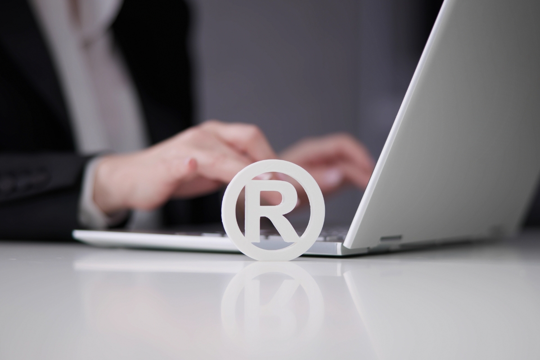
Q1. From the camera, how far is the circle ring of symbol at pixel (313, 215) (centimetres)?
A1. 42

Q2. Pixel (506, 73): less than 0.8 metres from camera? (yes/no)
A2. Yes

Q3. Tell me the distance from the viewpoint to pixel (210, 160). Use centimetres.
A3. 51

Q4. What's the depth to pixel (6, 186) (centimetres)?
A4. 59

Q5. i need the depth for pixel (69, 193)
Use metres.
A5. 0.58

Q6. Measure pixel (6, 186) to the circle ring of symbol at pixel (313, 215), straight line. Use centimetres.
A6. 35

